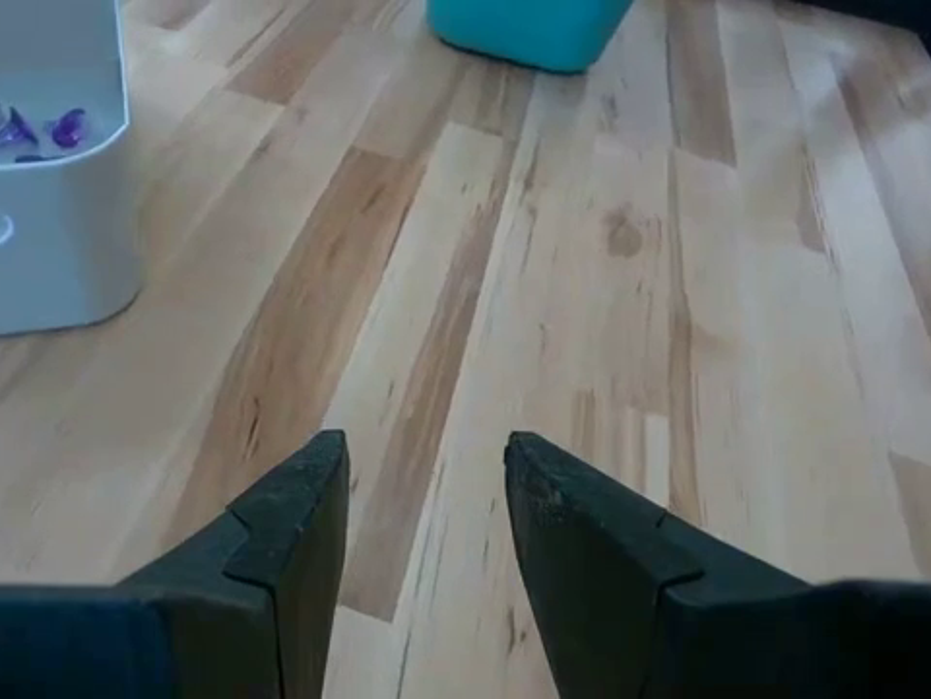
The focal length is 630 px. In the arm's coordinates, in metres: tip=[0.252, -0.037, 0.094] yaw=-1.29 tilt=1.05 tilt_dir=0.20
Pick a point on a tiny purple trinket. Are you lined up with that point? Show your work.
Tiny purple trinket: at (68, 133)
Going straight down, the gripper lands at: (362, 642)
Error right in the picture ≈ -0.152 m
Error up in the picture ≈ 0.227 m
Picture right, in the arm's axes = (cos(yaw), sin(yaw)) = (cos(-1.29), sin(-1.29)) = (0.277, -0.961)
Picture up, in the arm's axes = (-sin(yaw), cos(yaw)) = (0.961, 0.277)
Move = error right × picture right + error up × picture up = -0.152 × (0.277, -0.961) + 0.227 × (0.961, 0.277) = (0.176, 0.209) m
Target = tip + move = (0.252, -0.037) + (0.176, 0.209) = (0.428, 0.172) m
Length of the move = √(0.176² + 0.209²) = 0.273 m
Lined up (within 0.02 m)? 0.273 ≥ 0.02, so no
